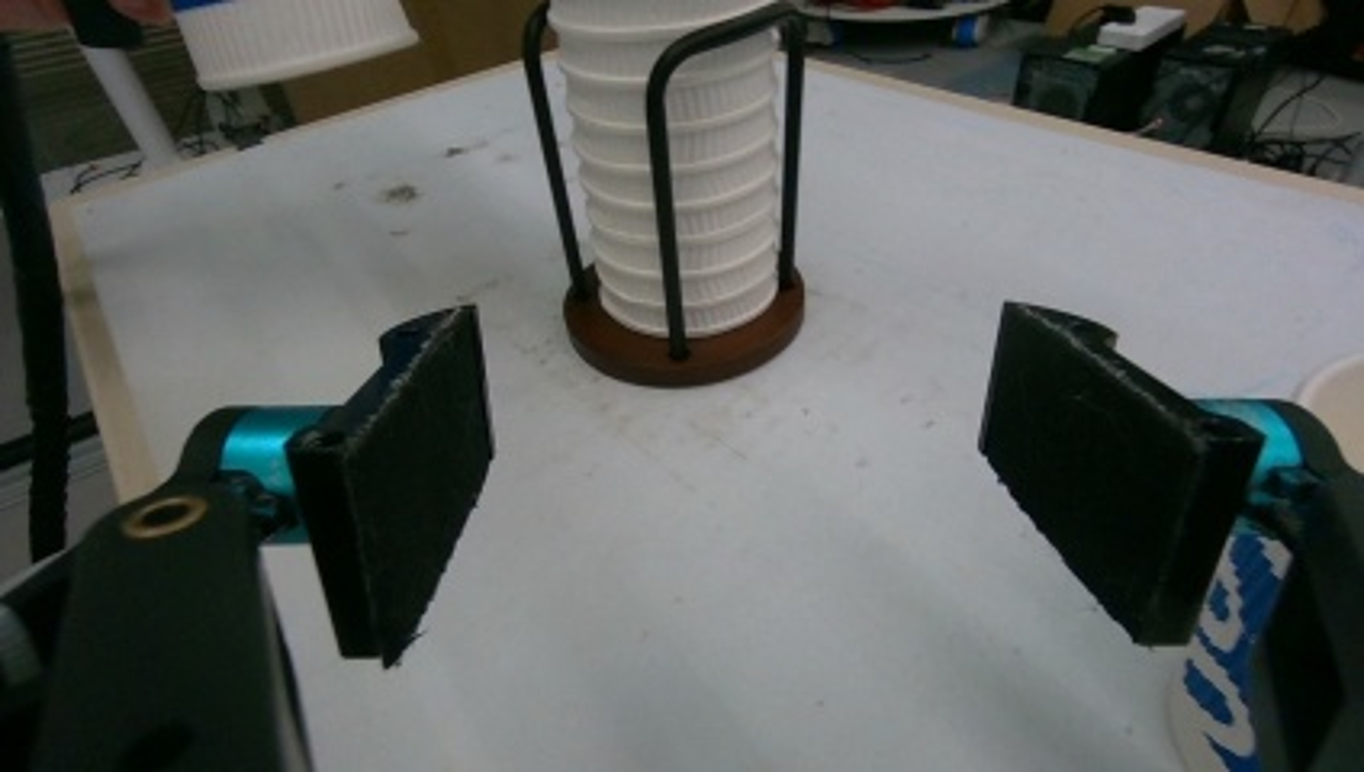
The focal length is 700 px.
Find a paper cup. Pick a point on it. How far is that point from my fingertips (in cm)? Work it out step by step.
Where the fingertips would meet: pixel (737, 425), depth ≈ 11.2 cm
Paper cup: pixel (258, 40), depth ≈ 22.4 cm
Ahead = object depth − fingertip depth = 22.4 − 11.2 = 11.2 cm
Right of the fingertips ≈ -14.6 cm
Down from the fingertips ≈ -11.8 cm
Straight-line distance = √(ahead² + right² + down²) = √(11.2² + (-14.6)² + (-11.8)²) = 21.9 cm
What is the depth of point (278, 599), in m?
0.217
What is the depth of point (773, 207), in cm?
27.3
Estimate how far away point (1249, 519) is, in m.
0.077
